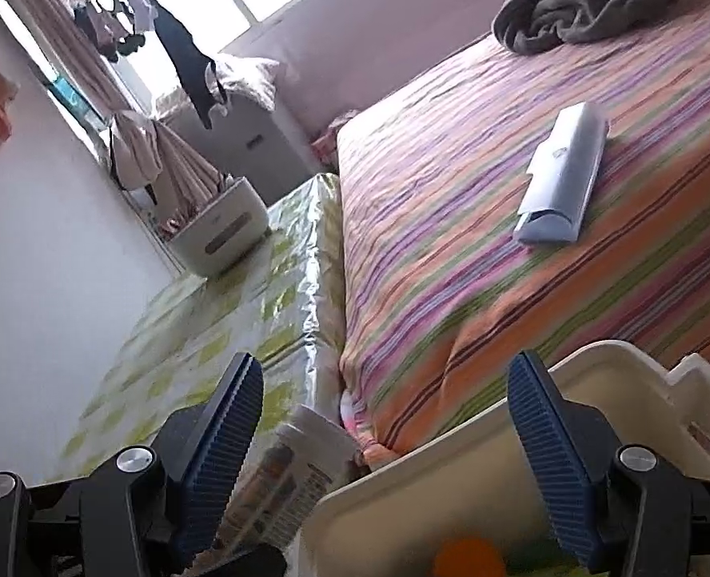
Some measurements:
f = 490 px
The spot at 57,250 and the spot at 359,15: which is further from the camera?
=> spot at 359,15
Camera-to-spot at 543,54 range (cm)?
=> 77.2
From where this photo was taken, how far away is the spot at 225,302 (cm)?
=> 77.2
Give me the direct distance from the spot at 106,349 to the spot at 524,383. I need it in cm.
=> 134.4
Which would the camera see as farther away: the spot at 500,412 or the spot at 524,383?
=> spot at 500,412
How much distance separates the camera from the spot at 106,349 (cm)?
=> 123.0
